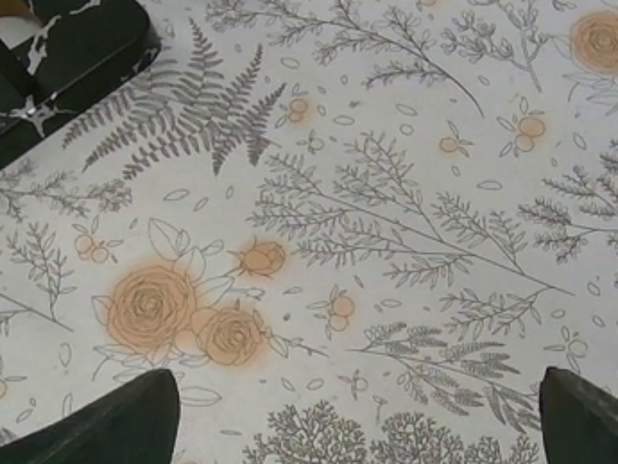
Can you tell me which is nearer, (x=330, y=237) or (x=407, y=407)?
(x=407, y=407)

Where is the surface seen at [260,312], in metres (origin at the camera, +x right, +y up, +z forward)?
(-0.022, -0.037, 0.323)

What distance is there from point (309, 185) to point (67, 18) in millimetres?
153

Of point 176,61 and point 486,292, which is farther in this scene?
point 176,61

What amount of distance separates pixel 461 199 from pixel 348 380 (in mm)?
102

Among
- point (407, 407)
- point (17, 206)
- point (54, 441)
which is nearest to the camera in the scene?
point (54, 441)

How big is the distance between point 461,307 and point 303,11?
0.184 metres

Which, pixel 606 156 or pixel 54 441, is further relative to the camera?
pixel 606 156

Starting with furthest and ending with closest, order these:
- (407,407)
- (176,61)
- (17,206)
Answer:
(176,61)
(17,206)
(407,407)

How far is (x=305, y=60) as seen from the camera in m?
0.377

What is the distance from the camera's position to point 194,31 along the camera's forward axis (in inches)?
15.42

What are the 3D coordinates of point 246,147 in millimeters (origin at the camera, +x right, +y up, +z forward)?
(-30, 41, 359)

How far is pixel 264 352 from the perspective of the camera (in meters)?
0.315

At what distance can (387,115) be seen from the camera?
1.174ft

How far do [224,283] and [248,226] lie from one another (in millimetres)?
30

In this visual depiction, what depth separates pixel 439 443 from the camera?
29.0cm

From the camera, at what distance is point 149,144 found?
0.366 m

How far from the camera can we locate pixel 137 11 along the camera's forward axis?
14.82 inches

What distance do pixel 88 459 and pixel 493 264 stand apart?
247 mm

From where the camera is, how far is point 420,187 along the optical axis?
0.340 meters

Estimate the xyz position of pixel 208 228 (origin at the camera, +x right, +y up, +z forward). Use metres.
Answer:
(-0.047, 0.001, 0.343)

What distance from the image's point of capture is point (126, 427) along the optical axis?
0.118m

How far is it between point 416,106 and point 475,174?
48mm
